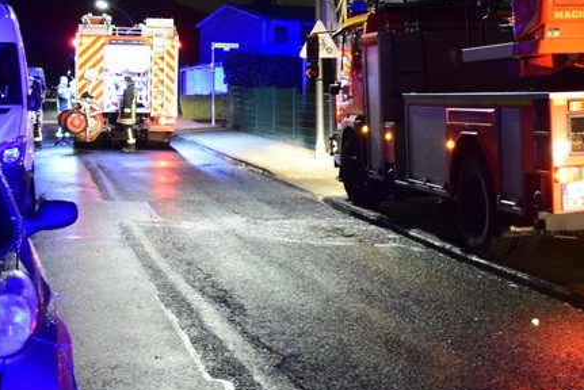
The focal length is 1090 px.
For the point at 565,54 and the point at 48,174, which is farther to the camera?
the point at 48,174

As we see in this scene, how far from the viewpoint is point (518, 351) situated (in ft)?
23.9

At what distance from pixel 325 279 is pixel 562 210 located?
2.23 metres

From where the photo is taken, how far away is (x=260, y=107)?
36.0 m

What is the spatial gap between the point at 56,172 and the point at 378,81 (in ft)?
31.4

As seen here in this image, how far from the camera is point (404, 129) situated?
534 inches

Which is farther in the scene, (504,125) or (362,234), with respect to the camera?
(362,234)

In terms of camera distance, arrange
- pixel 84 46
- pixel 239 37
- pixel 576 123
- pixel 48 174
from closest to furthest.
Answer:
1. pixel 576 123
2. pixel 48 174
3. pixel 84 46
4. pixel 239 37

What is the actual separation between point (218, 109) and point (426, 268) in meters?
40.0

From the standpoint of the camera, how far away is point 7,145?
12.7 m

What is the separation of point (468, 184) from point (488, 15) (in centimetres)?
224

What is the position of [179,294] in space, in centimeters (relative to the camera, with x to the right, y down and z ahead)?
(-94, 83, 942)

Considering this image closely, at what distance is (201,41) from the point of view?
2700 inches

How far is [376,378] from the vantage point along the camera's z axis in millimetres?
6663

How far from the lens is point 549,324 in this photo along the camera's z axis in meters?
8.10

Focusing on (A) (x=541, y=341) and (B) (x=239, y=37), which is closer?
(A) (x=541, y=341)

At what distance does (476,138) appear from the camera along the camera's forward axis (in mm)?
11064

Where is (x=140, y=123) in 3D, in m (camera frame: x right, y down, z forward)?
(-3.84, -1.83, 28.24)

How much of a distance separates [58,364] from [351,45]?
1181 centimetres

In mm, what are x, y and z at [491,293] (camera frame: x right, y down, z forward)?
(1711, 845, 9313)

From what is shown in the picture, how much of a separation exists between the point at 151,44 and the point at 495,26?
17495mm

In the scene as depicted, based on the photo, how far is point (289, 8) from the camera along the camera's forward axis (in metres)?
60.1

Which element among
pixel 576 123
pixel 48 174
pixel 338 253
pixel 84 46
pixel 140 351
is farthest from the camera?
pixel 84 46
